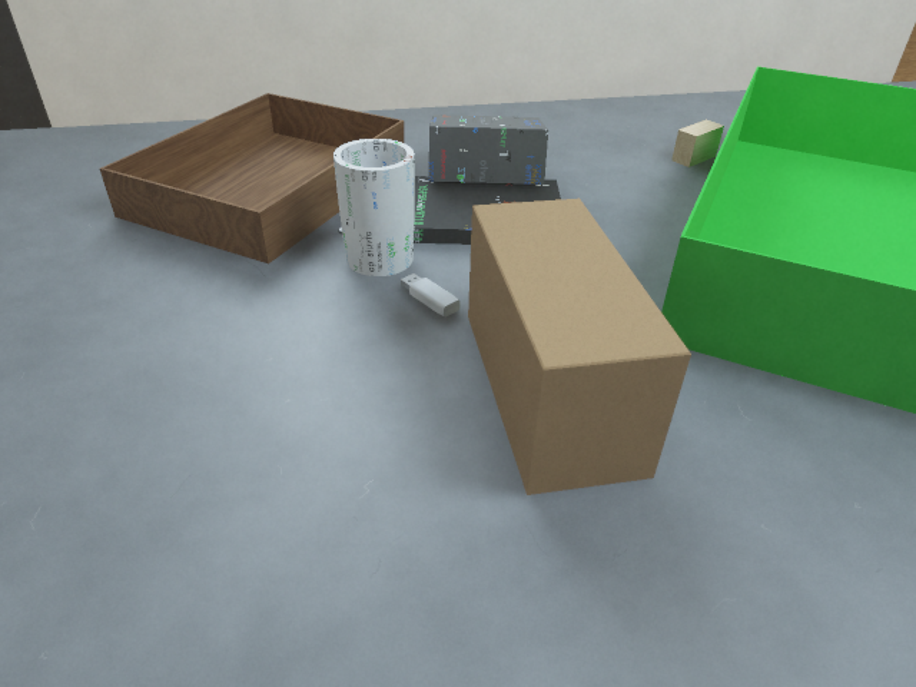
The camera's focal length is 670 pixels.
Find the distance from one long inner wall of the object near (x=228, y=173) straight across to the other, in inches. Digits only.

5.8

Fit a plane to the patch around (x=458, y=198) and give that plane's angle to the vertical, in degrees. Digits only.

90

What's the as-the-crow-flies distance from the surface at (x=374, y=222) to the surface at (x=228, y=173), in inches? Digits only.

8.8

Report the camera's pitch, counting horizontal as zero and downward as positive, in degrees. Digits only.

38

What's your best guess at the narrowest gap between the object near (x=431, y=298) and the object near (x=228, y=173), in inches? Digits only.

3.9

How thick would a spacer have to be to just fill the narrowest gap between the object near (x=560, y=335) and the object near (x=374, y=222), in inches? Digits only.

2.8

